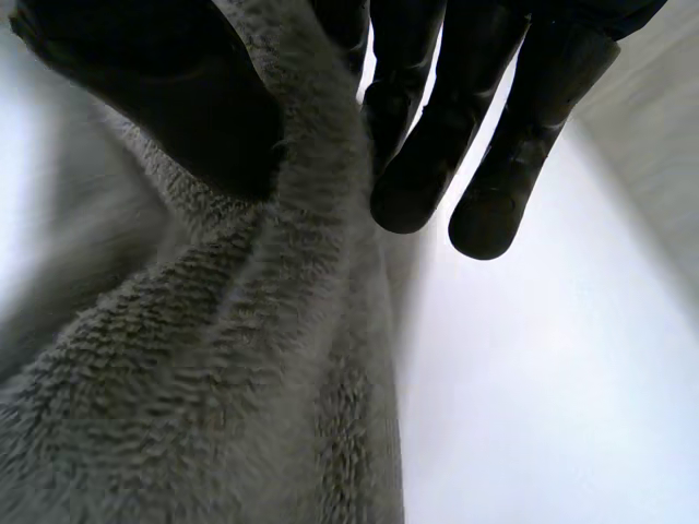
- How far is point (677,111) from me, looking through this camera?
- approximately 0.502 m
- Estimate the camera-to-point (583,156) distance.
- approximately 0.548 m
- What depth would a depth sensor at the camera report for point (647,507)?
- approximately 0.308 m
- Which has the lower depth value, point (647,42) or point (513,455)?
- point (513,455)
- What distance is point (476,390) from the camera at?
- approximately 0.285 m
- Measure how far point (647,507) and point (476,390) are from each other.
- approximately 0.161 m
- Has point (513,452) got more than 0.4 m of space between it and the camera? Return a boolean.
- false
